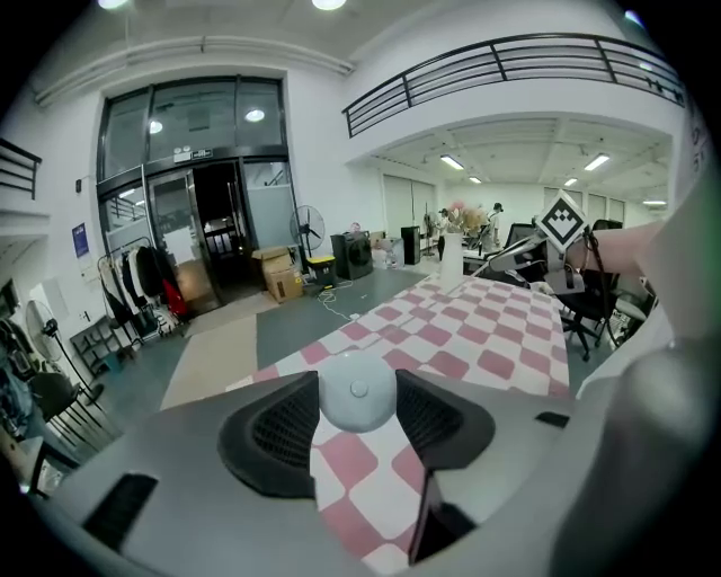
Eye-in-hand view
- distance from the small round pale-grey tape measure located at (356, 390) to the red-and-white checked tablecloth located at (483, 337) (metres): 0.464
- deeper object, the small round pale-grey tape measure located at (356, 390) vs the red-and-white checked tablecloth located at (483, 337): red-and-white checked tablecloth
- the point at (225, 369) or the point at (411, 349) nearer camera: point at (411, 349)
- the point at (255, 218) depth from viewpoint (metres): 2.702
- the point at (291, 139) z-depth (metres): 2.439
